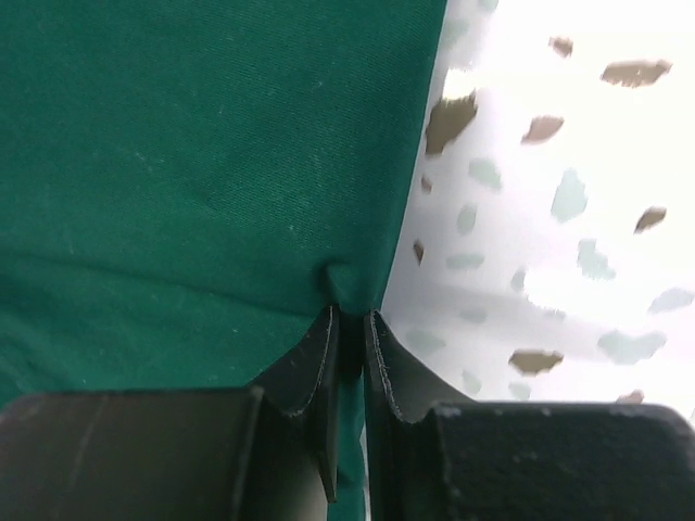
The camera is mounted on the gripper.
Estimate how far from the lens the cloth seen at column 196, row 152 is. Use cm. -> 16.2 cm, roughly.
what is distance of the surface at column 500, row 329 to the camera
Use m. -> 0.172 m or so.
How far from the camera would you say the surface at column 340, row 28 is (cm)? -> 14.1 cm.
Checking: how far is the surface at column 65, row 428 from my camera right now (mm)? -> About 32 mm from the camera.
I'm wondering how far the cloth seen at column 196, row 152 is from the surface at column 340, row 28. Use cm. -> Just about 6.9 cm.
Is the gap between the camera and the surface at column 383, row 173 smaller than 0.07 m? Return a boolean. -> False
